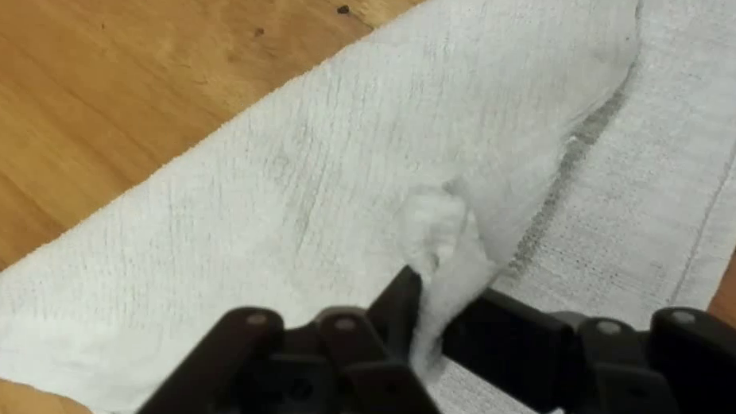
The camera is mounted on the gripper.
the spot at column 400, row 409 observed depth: 9.1 centimeters
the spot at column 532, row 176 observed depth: 24.2 centimeters
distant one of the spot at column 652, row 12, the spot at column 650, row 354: the spot at column 652, row 12
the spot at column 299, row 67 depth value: 31.0 centimeters
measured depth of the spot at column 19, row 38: 35.9 centimeters
